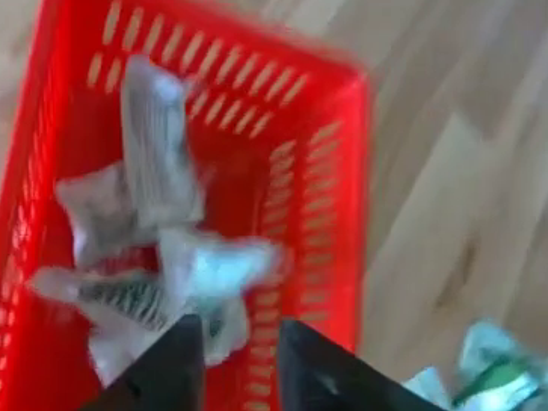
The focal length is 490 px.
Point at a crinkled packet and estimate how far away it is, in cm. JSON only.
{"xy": [165, 188], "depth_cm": 18.2}
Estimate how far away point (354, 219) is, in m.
0.166
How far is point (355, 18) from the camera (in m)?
0.257
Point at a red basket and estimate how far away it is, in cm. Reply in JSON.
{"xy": [280, 97], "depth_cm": 19.0}
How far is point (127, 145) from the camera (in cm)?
18.0
